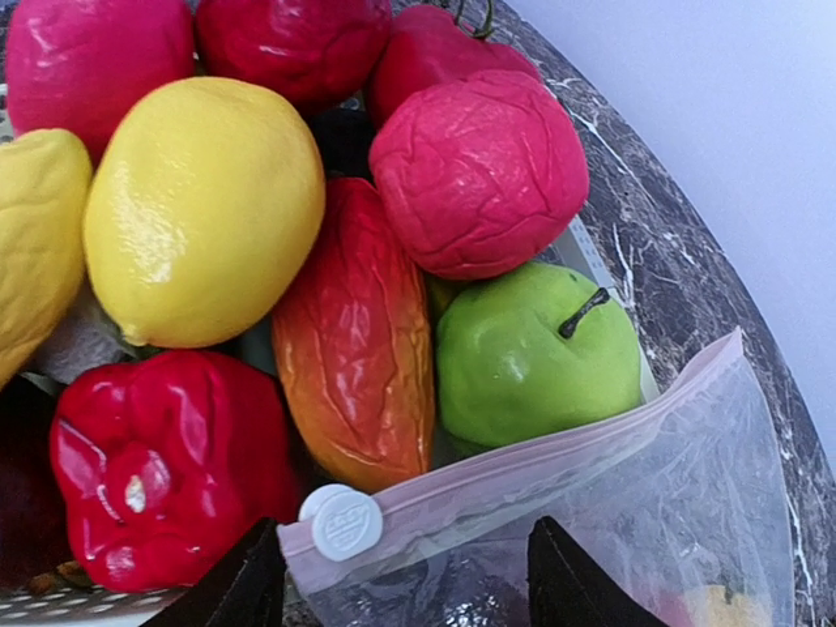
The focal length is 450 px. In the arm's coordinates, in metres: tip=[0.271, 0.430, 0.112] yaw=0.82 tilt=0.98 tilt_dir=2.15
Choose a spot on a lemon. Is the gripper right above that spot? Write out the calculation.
Lemon: at (207, 203)
Where the gripper would land: (406, 541)
Error right in the image: about -0.054 m
Error up in the image: about 0.065 m
Image right, in the arm's axes = (cos(yaw), sin(yaw)) = (cos(0.82), sin(0.82)) = (0.682, 0.731)
Image up, in the arm's axes = (-sin(yaw), cos(yaw)) = (-0.731, 0.682)
Move = error right * image right + error up * image up = -0.054 * (0.682, 0.731) + 0.065 * (-0.731, 0.682) = (-0.084, 0.005) m
Target = tip + move = (0.271, 0.430) + (-0.084, 0.005) = (0.187, 0.435) m
Distance to move = sqrt((-0.084)^2 + 0.005^2) = 0.084 m
Lined up (within 0.02 m)? 0.084 >= 0.02, so no
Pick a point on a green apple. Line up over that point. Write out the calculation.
Green apple: at (538, 358)
Where the gripper would land: (406, 541)
Error right in the image: about 0.041 m
Error up in the image: about 0.051 m
Image right, in the arm's axes = (cos(yaw), sin(yaw)) = (cos(0.82), sin(0.82)) = (0.682, 0.731)
Image up, in the arm's axes = (-sin(yaw), cos(yaw)) = (-0.731, 0.682)
Move = error right * image right + error up * image up = 0.041 * (0.682, 0.731) + 0.051 * (-0.731, 0.682) = (-0.009, 0.065) m
Target = tip + move = (0.271, 0.430) + (-0.009, 0.065) = (0.262, 0.495) m
Distance to move = sqrt((-0.009)^2 + 0.065^2) = 0.066 m
Lined up to begin with (within 0.02 m)? 0.066 >= 0.02, so no
